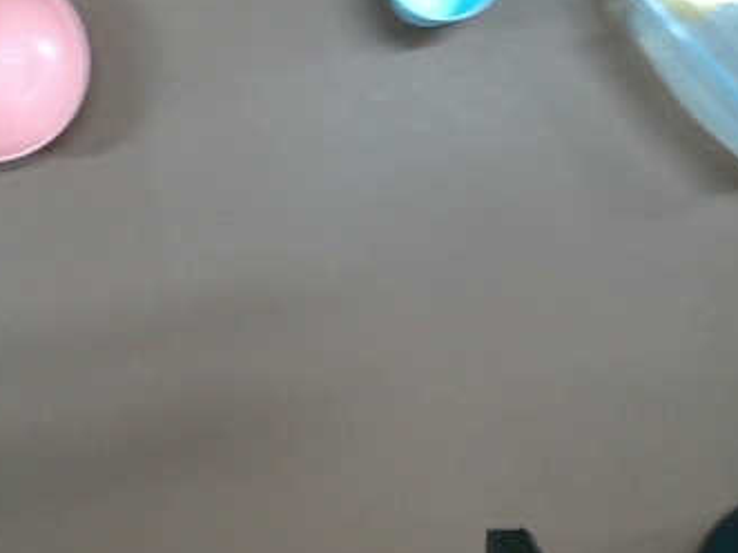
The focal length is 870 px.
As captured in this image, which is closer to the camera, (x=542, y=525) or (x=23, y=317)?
(x=23, y=317)

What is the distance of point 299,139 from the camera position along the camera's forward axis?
2.080 ft

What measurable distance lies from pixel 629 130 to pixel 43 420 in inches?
19.33

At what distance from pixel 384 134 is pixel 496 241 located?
0.377ft

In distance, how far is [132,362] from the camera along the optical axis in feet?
2.109

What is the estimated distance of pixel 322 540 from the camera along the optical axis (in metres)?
0.669

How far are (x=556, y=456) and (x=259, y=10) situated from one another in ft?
1.318

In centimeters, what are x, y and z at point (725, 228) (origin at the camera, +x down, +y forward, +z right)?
(-3.7, 66.5, 26.4)

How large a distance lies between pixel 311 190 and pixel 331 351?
4.77 inches

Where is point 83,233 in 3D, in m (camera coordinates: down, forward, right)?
(-0.033, 0.630, -0.214)

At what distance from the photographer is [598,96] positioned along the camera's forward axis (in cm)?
64.7

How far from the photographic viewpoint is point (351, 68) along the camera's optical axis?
0.631 metres

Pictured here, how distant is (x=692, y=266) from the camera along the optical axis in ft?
2.186

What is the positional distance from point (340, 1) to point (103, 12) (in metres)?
0.175

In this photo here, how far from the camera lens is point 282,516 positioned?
0.665m

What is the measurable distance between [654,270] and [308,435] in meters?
0.287

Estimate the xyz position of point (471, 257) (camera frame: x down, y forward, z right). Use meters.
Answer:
(-0.015, 0.653, 0.075)

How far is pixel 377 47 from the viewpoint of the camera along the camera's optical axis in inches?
24.84

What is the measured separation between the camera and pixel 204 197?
24.93 inches
